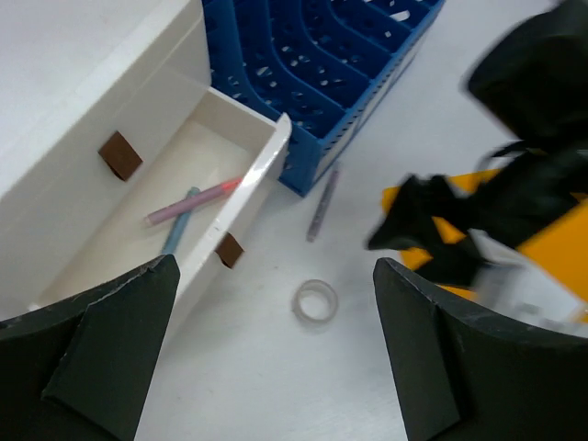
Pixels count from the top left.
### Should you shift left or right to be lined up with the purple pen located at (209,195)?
It's left for the purple pen located at (209,195).

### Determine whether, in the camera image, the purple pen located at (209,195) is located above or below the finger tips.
In the camera image, the purple pen located at (209,195) is above the finger tips.

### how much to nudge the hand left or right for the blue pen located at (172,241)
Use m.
Estimate: 0.108 m left.

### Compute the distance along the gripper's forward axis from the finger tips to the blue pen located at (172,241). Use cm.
12.8 cm.

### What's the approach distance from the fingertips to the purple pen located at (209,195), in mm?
Still 173 mm.

